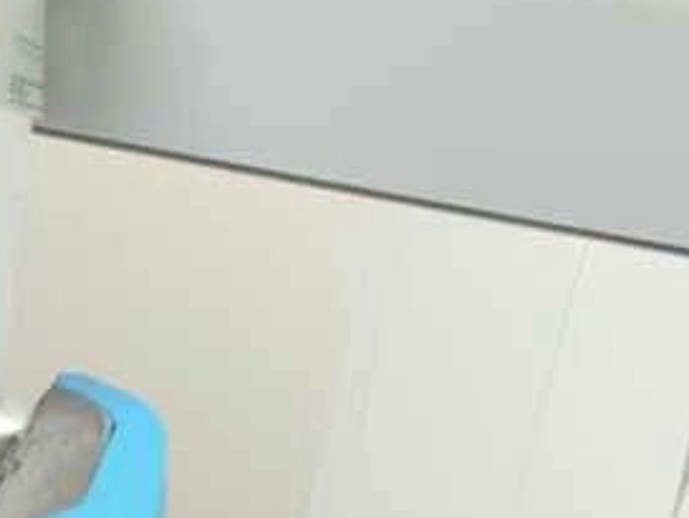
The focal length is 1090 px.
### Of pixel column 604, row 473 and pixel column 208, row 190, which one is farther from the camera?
pixel column 208, row 190

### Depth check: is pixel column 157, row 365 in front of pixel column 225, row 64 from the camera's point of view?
no

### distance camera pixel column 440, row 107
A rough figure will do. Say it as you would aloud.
eighteen centimetres

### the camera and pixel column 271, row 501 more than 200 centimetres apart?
no

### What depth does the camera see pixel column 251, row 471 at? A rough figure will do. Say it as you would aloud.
one hundred five centimetres

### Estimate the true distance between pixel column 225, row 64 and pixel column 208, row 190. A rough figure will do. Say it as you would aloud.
eighty-five centimetres

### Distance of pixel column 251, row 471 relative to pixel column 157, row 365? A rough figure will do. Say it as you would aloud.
fourteen centimetres

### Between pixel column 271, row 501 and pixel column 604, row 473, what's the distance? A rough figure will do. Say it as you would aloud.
seventy-nine centimetres

